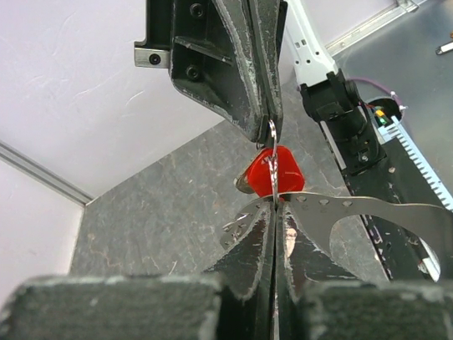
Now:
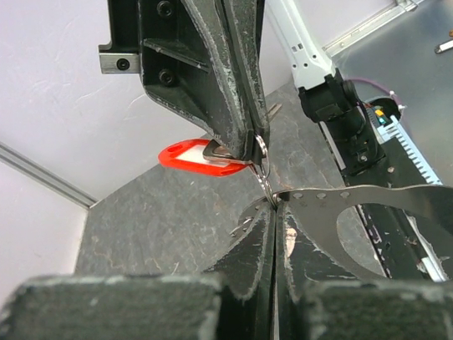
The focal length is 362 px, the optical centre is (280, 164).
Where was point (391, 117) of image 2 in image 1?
[392, 117]
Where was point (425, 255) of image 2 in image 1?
[426, 255]
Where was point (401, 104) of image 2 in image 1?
[402, 104]
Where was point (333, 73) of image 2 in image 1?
[335, 70]
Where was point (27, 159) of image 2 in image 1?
[23, 155]
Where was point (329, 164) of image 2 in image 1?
[330, 163]
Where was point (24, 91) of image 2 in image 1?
[21, 86]
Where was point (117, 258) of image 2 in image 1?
[114, 256]
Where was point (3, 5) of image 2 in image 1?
out of view
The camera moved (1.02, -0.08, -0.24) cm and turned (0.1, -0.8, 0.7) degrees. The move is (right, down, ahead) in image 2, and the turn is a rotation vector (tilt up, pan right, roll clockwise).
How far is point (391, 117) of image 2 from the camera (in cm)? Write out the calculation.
Match in image 1: (392, 117)
Lens distortion: small
With the camera's turn undone = (392, 117) rotated by (-0.1, 0.8, -0.7) degrees = (397, 116)
Disparity in x = 397 - 391 = 6 px, too small to triangulate
Estimated depth ~ 65.8 cm
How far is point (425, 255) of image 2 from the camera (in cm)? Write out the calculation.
Match in image 1: (426, 255)
Lens distortion: small
With the camera's turn undone = (426, 255) rotated by (-0.1, 0.8, -0.7) degrees = (433, 254)
Disparity in x = 433 - 425 = 8 px, too small to triangulate
Estimated depth ~ 48.9 cm
